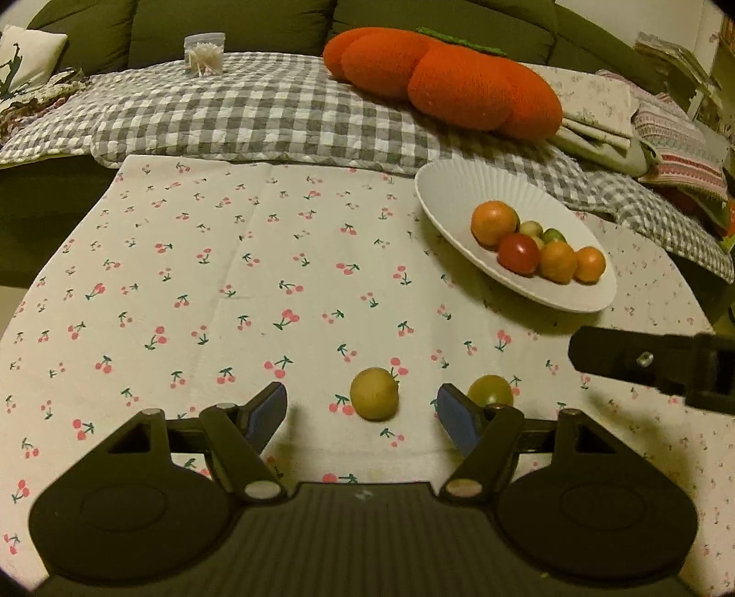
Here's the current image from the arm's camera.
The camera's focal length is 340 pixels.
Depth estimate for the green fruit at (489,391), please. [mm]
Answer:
173 mm
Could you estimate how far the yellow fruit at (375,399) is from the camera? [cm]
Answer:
16.7 cm
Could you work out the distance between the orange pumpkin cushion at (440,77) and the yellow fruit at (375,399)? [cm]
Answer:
33.6 cm
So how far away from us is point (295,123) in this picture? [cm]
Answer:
32.9 cm
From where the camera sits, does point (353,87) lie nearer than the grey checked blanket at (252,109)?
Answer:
nope
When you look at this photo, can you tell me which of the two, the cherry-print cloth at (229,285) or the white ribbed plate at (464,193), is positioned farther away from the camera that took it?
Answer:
the white ribbed plate
